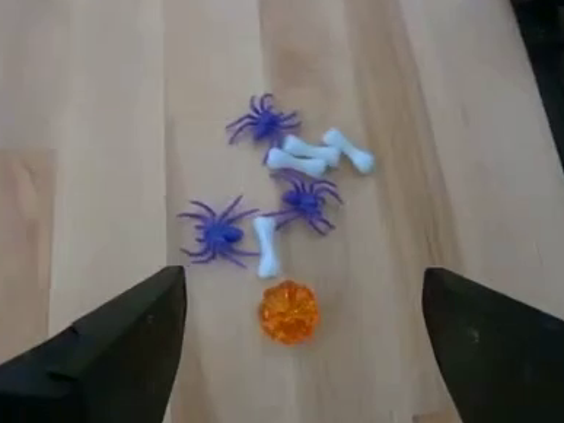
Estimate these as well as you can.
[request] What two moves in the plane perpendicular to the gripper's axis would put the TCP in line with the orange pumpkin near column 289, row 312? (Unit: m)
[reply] 0.001 m to the left / 0.042 m down
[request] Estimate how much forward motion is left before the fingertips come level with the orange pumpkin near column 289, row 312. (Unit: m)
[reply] 0.055 m
